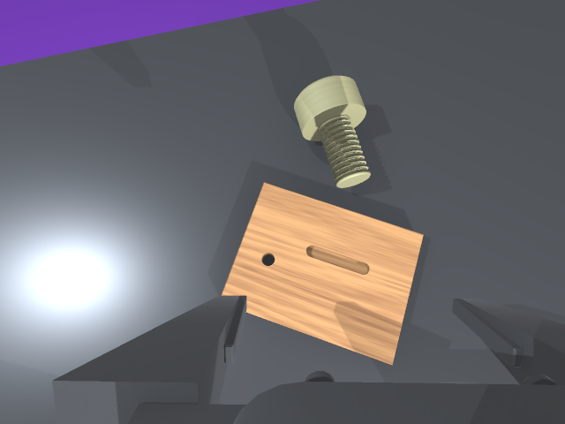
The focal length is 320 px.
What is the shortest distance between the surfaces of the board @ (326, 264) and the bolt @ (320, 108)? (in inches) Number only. 0.4
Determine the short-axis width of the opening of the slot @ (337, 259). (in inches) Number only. 0.3
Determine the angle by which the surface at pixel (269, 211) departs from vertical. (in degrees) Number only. 90
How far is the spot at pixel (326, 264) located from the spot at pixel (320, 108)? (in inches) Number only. 3.3
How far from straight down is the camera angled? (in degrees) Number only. 14
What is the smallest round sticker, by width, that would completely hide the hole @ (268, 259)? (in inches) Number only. 0.3
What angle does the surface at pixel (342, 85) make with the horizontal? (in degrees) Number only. 18
